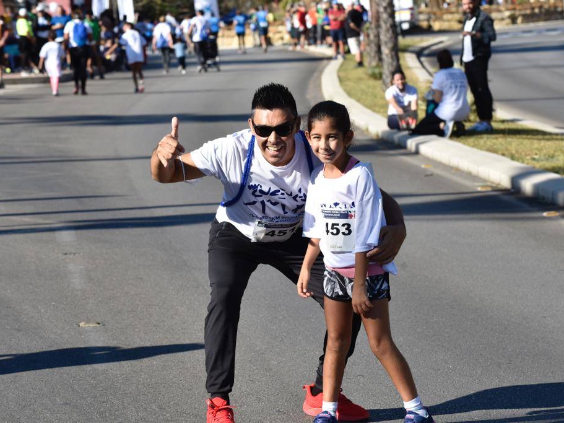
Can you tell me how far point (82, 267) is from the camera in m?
8.10

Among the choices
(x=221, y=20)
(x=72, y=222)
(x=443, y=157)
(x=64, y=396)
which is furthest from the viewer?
(x=221, y=20)

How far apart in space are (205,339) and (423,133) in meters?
11.0

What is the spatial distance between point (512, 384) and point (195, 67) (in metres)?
32.1

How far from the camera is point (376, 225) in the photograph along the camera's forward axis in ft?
13.8

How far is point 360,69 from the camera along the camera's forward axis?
1162 inches

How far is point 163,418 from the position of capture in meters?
4.85

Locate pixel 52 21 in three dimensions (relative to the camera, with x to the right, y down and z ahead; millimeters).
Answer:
(-7456, -6167, 32271)

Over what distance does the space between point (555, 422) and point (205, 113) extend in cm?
1533

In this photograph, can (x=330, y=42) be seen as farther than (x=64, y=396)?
Yes

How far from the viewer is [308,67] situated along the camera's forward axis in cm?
3252

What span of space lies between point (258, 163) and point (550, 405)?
1.87 meters

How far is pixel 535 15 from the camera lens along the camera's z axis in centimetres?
5902

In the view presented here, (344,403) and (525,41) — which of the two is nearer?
(344,403)

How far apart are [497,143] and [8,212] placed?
6965mm

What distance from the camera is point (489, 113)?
15567 millimetres

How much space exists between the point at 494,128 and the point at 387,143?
1.81m

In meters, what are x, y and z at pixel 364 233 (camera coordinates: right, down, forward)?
(0.35, 0.09, 4.18)

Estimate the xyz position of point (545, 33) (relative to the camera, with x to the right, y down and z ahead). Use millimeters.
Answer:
(12216, -8278, 45775)

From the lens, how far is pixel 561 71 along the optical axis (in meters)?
27.4

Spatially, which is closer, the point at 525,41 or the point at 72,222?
the point at 72,222

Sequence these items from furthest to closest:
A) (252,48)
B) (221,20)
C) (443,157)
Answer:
(221,20), (252,48), (443,157)

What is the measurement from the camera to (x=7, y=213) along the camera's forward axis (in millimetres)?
10407
